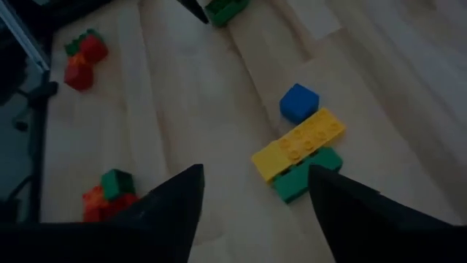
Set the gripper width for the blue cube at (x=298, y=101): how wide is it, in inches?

approx. 1.4 inches

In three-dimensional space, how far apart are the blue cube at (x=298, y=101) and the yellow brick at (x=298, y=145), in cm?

approx. 4.5 centimeters

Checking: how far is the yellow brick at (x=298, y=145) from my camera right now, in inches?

approx. 9.3 inches

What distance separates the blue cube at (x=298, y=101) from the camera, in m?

approx. 0.245 meters

